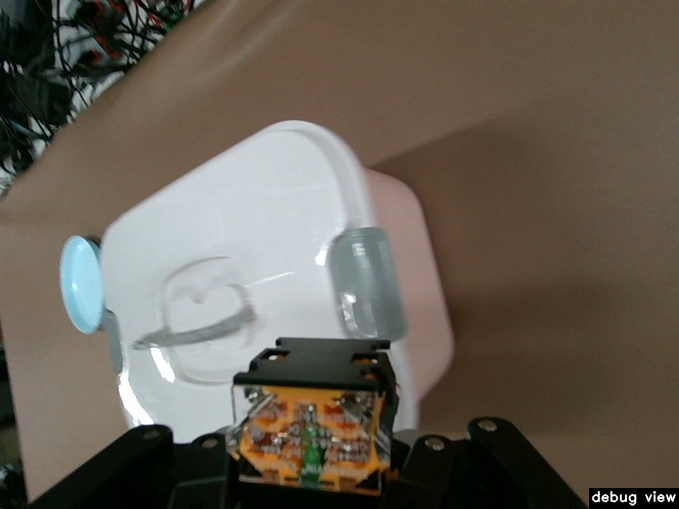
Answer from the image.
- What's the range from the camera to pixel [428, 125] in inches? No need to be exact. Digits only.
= 14
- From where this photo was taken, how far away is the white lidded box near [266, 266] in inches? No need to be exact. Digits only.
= 11
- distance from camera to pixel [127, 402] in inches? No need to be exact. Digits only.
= 16
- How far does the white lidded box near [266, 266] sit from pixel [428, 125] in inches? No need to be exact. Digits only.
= 8
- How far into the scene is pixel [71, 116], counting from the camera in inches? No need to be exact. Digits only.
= 31
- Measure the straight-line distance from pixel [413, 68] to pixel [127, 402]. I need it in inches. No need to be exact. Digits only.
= 16
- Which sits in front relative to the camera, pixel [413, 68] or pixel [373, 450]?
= pixel [373, 450]
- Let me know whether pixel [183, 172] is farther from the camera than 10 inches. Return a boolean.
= True
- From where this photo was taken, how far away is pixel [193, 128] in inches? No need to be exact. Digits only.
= 22
